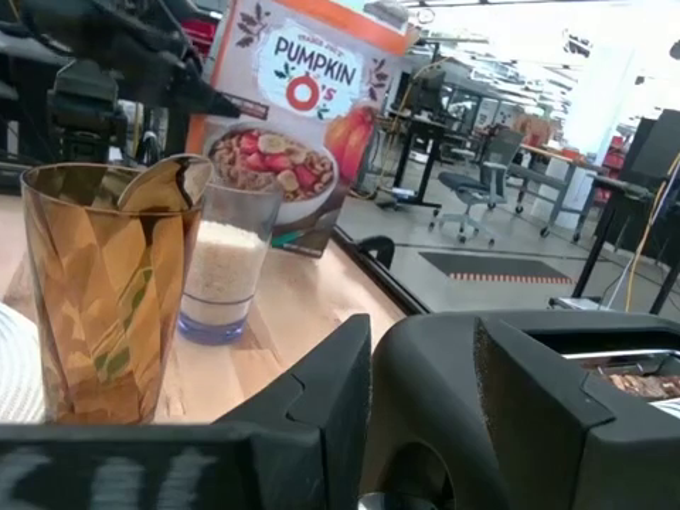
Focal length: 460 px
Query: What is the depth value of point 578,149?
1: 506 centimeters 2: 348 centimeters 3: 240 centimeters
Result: 1: 506 centimeters
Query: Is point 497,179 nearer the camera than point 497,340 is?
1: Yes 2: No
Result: 2: No
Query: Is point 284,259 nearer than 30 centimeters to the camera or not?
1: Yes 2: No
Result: 2: No
